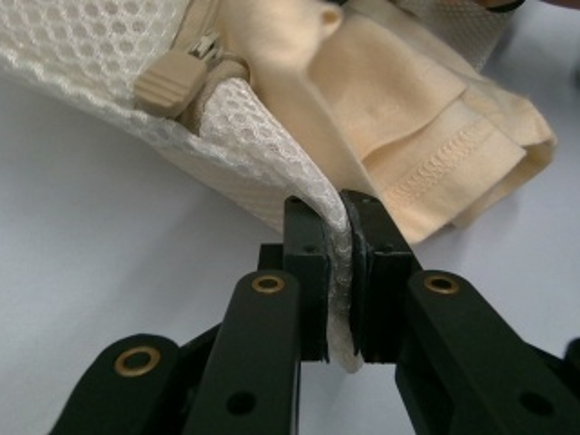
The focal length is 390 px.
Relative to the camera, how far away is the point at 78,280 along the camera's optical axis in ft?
0.376

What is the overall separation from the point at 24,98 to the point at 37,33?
0.032 m

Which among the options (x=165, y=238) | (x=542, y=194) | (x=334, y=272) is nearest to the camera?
(x=334, y=272)

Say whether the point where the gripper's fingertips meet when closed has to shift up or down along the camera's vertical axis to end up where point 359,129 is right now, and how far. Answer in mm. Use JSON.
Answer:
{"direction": "up", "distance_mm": 36}

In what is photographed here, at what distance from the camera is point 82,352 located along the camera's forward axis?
0.107m

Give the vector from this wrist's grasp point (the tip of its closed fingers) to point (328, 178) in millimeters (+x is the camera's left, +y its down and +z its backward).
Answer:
(-2, -14, -8)

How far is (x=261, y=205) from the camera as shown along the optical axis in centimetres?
12.2

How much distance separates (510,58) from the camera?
236 millimetres

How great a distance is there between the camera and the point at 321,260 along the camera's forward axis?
0.265ft

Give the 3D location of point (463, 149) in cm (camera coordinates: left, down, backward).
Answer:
(-6.4, -2.5, -14.4)

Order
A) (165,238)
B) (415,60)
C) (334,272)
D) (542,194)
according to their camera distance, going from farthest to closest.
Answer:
1. (542,194)
2. (415,60)
3. (165,238)
4. (334,272)

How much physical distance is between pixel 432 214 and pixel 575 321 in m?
0.083

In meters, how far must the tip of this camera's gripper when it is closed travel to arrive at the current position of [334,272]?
0.020

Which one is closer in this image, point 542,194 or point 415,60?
point 415,60

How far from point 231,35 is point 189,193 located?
0.174 ft

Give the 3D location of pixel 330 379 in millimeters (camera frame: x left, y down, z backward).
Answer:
(-13, 51, -123)

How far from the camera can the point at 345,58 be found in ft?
0.510

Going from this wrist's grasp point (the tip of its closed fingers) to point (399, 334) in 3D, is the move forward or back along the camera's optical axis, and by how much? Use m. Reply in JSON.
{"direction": "back", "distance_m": 0.030}

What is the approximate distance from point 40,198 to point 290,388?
0.107 m

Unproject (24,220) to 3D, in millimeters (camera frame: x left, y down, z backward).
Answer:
(80, 1, -117)

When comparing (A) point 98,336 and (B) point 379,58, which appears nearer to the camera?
(A) point 98,336

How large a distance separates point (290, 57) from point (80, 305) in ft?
0.300

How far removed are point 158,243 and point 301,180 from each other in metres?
0.056

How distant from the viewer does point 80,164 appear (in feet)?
0.424

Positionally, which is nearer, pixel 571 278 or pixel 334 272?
pixel 334 272

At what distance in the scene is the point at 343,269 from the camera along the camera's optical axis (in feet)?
0.310

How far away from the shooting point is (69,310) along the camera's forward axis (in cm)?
11.1
